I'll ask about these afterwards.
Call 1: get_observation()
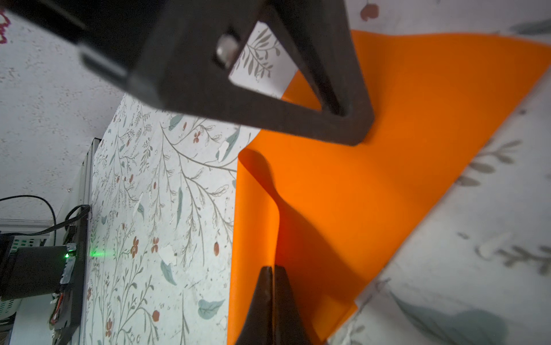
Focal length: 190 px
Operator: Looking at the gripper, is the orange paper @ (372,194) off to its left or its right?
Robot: right
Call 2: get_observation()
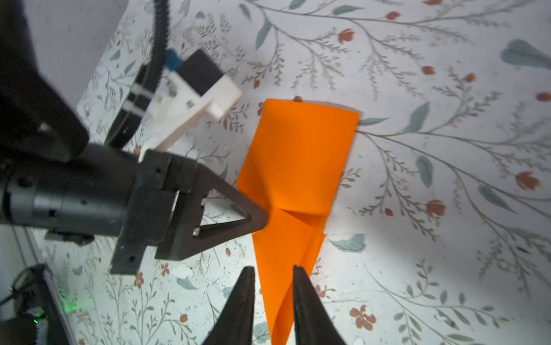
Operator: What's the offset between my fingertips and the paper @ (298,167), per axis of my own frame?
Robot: right by 1.0 in, up by 0.2 in, forward by 4.1 in
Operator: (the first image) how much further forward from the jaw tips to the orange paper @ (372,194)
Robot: around 0.2 in
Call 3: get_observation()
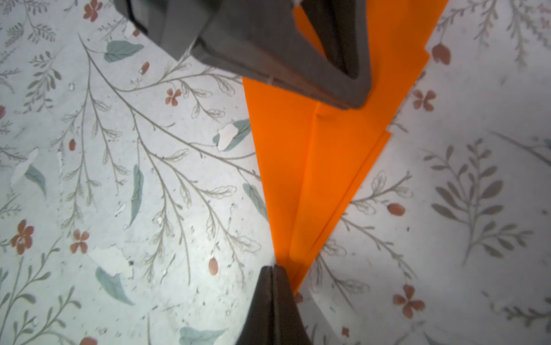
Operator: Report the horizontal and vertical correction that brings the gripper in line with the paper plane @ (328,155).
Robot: right by 1.2 in, up by 1.8 in
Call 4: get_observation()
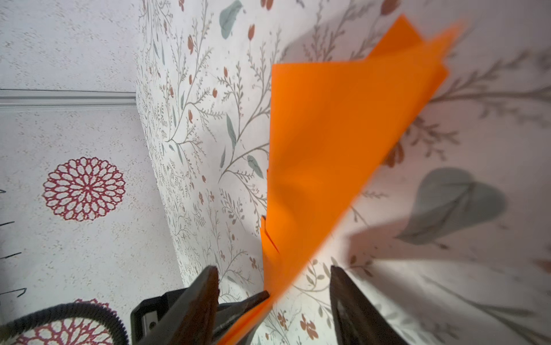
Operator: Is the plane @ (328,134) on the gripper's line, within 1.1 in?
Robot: no
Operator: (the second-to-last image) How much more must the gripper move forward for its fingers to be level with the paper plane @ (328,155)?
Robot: around 1.3 in
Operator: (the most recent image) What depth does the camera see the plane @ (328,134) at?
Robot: around 3.6 in
